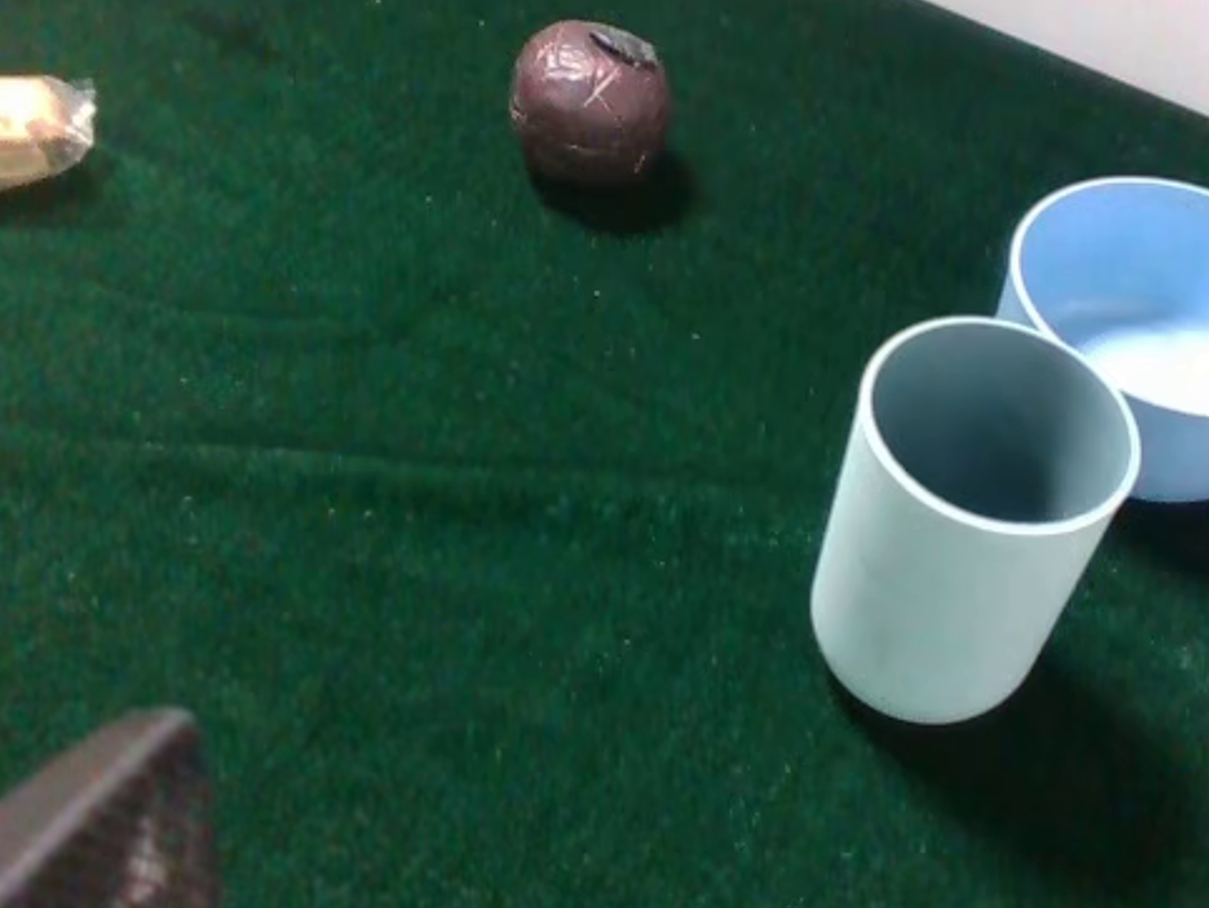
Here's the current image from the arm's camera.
length the cup near (992, 450) please
Measure in centimeters. Answer: 11.3 cm
Grasp planning: width of the cup near (992, 450)? Measure in centimeters. Answer: 6.6 cm
Which is nearest the camera out of the bowl and the cup near (992, 450)? Answer: The cup
